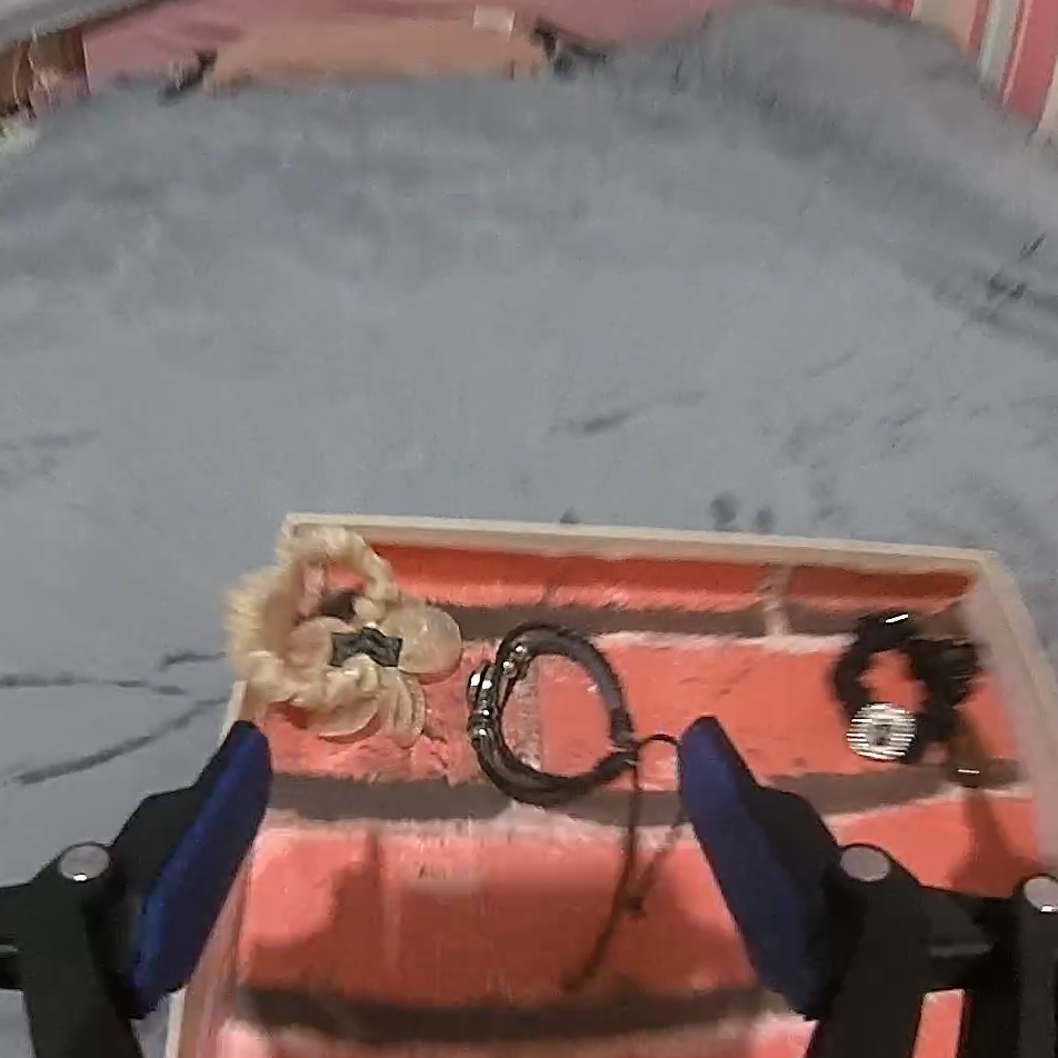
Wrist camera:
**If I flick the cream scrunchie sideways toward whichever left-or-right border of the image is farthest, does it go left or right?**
right

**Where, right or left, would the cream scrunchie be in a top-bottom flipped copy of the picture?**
left

